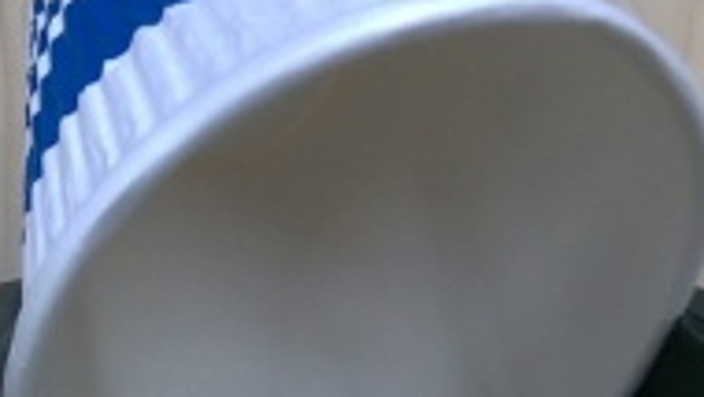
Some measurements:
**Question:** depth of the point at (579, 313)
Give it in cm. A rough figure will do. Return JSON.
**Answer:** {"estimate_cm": 9}

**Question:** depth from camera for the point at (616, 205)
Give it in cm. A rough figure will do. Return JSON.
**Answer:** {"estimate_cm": 9}

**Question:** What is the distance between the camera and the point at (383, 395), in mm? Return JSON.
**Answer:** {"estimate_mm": 102}

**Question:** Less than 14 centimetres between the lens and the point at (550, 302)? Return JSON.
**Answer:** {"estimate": true}

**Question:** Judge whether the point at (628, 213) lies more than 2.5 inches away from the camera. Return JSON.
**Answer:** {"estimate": true}

